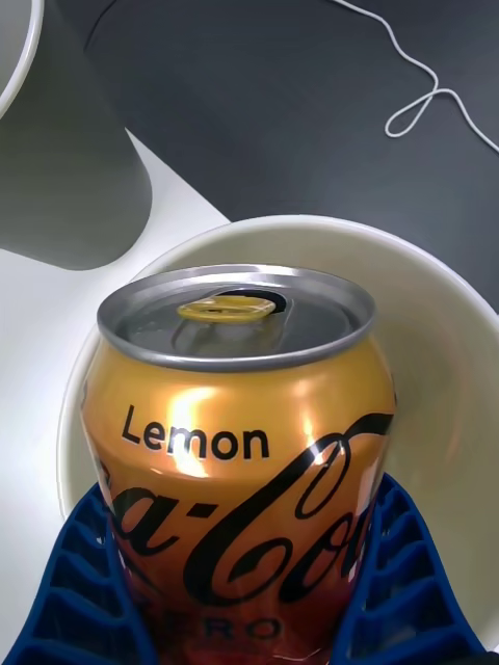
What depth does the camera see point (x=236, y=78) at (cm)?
~49.2 centimetres
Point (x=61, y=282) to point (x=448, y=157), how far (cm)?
~45.4 centimetres
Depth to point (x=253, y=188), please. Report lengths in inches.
~18.2 inches
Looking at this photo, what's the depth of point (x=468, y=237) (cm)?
~42.4 centimetres
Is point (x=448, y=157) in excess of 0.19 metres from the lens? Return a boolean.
true
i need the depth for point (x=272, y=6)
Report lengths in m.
~0.507 metres
